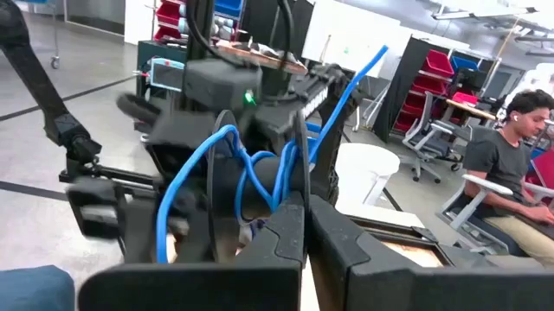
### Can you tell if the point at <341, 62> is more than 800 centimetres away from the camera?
no

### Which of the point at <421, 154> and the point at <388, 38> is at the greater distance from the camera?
The point at <388, 38> is deeper.

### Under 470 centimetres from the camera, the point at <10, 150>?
yes

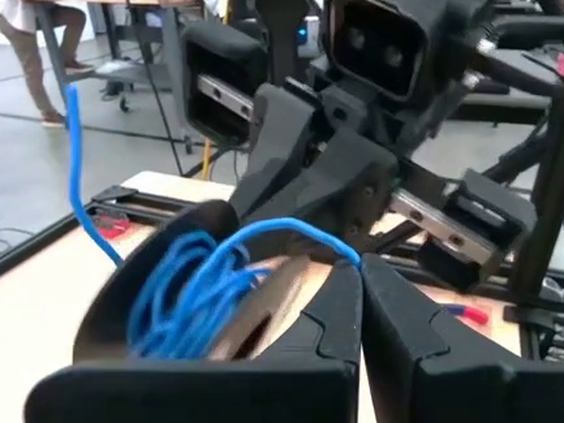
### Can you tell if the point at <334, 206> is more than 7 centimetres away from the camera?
yes

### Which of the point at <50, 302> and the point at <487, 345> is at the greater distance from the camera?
The point at <50, 302> is deeper.

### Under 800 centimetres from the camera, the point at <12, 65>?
yes

